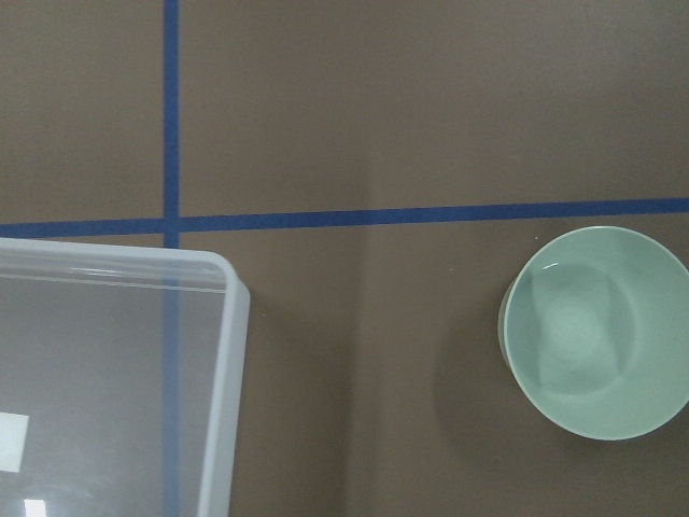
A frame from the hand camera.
**Question:** So how far away from us is pixel <593, 470> in this picture (mm)? A rough figure will do. Reply in plain English.
**Answer:** It's about 320 mm away.

**Question:** From this vantage point, how far off is pixel <166, 163> (mm)? A rough figure will do. Reply in plain English.
**Answer:** It's 326 mm away.

**Question:** Find the distance between pixel <132, 335> and the camera. (in mm) A rough figure will do. Reply in plain English.
**Answer:** I'd estimate 315 mm.

**Question:** How far does the camera sit from pixel <306, 38> (mm)? A rough figure will do. Reply in plain English.
**Answer:** 336 mm or so.

